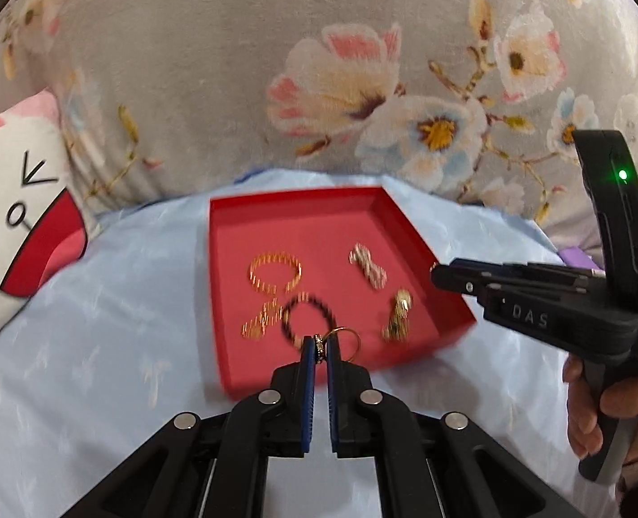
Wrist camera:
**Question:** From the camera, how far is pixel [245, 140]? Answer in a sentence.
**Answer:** Measured from the camera, pixel [245, 140] is 14.9 in away.

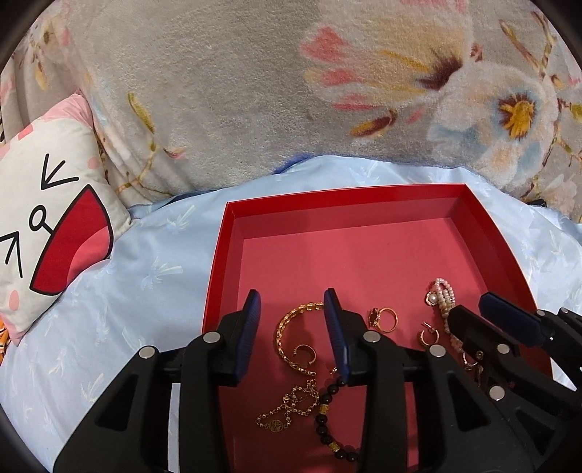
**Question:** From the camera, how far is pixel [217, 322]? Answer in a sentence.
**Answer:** Measured from the camera, pixel [217, 322] is 5.3 in away.

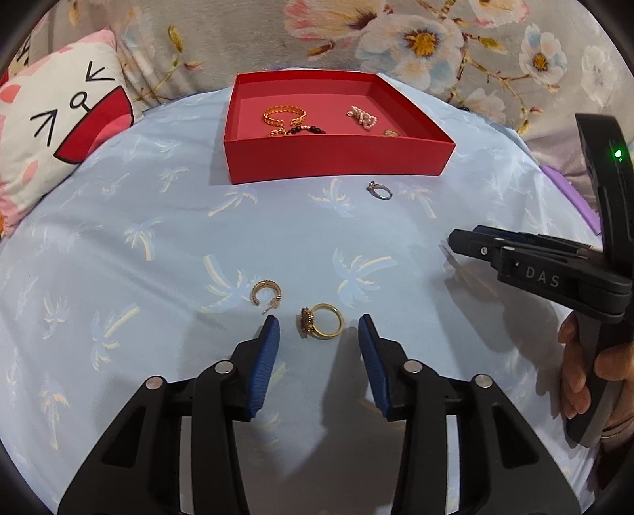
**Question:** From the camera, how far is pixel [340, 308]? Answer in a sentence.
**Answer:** Measured from the camera, pixel [340, 308] is 5.5 in away.

